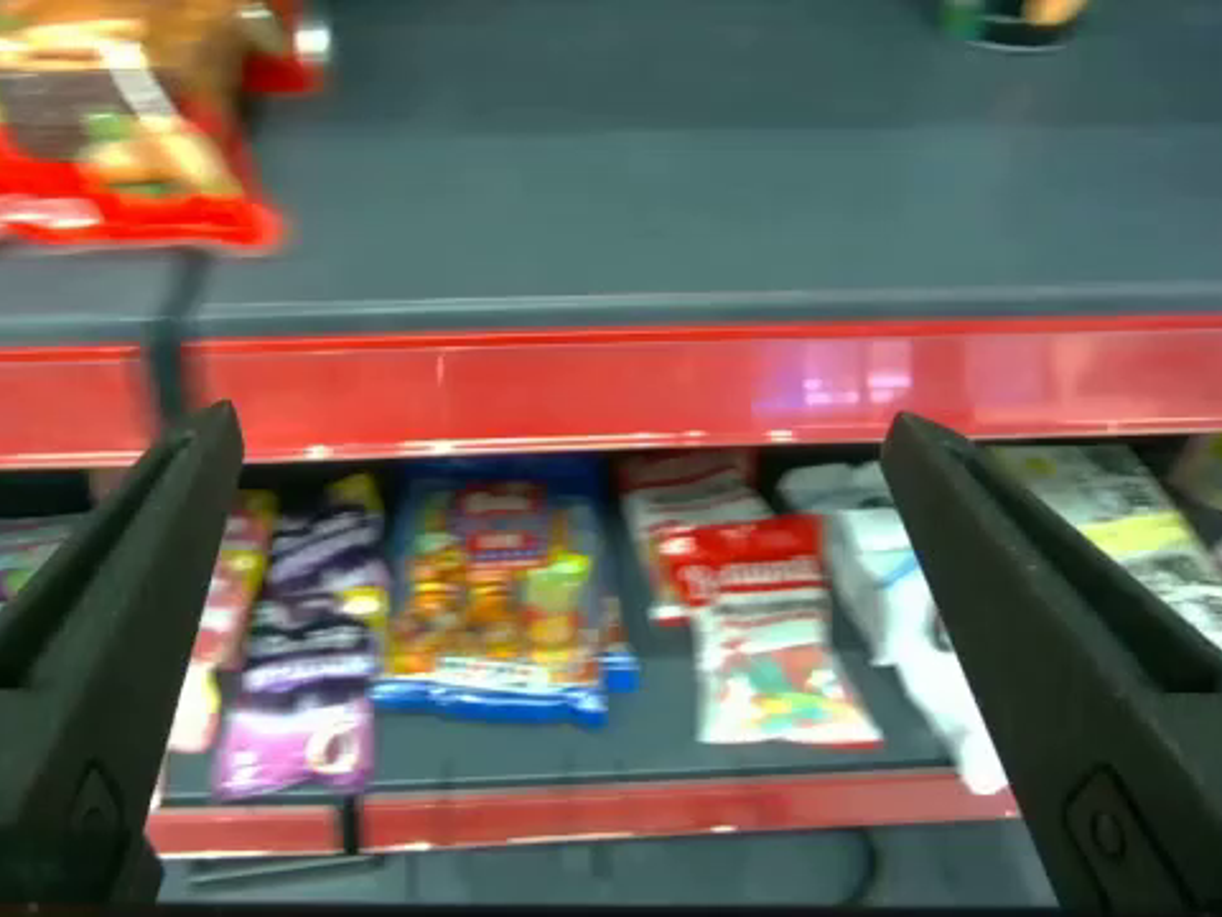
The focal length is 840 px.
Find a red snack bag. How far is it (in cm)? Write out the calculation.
Pixel: (747, 564)
Opposite edges: (742, 522), (790, 738)
Size in pixels = √((790 - 742)² + (738 - 522)²) = 221 px
Physical size ≈ 15.2 cm
Distance = focal length · physical size / size in pixels = 840 · 15.2 / 221 = 57.8 cm
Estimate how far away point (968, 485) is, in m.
0.114
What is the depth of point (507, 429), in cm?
25.1
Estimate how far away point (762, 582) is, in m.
0.580
